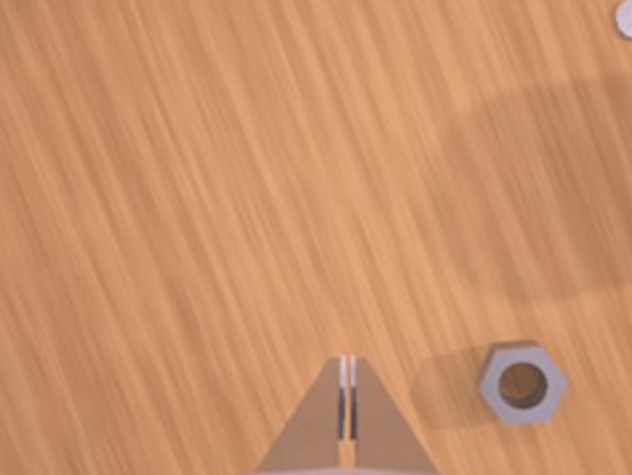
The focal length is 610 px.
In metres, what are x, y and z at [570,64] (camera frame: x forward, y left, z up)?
(0.258, -0.109, 0.074)

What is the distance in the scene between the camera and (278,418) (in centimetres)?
28.4

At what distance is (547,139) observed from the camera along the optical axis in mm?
261

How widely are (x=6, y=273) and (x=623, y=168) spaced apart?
0.287 meters

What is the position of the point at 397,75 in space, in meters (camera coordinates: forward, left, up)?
(0.270, -0.036, 0.071)

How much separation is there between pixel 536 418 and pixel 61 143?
247 millimetres

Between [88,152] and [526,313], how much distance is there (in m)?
0.213

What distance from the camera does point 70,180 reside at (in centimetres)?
29.6

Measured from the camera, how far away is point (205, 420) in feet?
0.949

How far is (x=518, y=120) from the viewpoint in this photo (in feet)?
0.861

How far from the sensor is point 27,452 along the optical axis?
0.998 ft

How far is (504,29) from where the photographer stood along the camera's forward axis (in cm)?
26.2

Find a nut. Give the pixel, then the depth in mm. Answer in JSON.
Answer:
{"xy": [526, 404], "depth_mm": 255}

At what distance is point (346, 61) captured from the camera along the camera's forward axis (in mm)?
274
